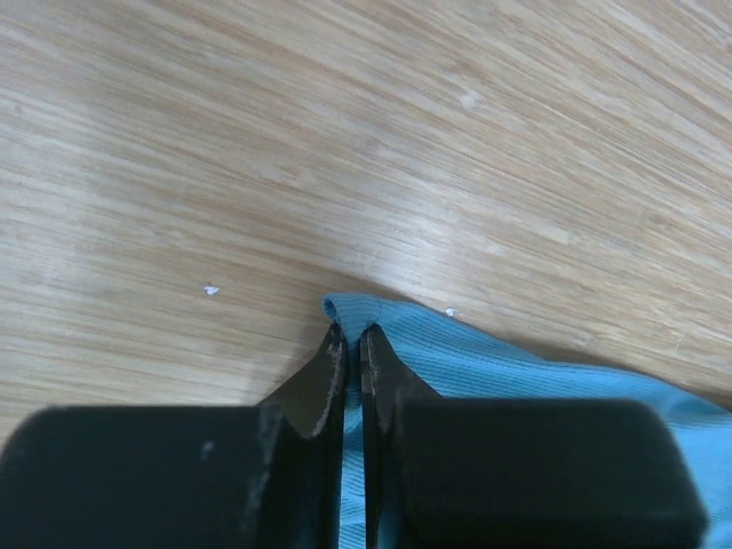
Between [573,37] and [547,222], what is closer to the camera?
[573,37]

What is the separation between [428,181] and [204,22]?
2.95 inches

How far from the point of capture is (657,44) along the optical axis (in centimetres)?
14.3

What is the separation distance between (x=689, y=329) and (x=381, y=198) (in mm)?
157

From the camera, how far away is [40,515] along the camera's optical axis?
29 mm

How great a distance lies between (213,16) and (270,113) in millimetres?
26

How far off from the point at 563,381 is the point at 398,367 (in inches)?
4.42

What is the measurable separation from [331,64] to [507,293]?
98mm

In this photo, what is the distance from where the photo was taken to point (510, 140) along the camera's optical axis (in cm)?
14.3

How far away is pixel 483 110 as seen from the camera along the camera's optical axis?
13.7 centimetres

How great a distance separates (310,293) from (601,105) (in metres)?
0.11

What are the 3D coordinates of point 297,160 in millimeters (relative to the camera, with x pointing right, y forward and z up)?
(-20, 129, 33)

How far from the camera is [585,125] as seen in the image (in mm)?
147

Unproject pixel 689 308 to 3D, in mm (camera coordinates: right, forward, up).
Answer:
(139, 192, -13)

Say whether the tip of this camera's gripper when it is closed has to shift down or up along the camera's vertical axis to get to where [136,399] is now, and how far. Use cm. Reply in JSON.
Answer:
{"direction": "down", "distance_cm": 2.1}

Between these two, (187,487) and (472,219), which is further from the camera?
(472,219)

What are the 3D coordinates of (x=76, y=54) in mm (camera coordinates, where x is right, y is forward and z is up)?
(-70, 107, 54)

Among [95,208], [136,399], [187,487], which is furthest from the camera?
[136,399]

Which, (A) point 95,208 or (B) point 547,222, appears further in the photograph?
(B) point 547,222

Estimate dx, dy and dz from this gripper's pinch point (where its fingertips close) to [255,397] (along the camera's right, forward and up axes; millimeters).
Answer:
(-35, 5, -23)

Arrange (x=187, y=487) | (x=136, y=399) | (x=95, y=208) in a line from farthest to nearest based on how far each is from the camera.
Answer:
(x=136, y=399) > (x=95, y=208) > (x=187, y=487)

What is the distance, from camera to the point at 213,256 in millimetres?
133

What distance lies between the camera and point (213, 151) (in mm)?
122

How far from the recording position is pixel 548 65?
0.448 ft

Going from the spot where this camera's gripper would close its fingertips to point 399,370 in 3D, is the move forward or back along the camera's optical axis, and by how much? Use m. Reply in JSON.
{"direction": "back", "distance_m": 0.049}

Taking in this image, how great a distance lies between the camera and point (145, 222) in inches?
4.90

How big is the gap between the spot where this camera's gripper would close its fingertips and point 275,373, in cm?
3.2
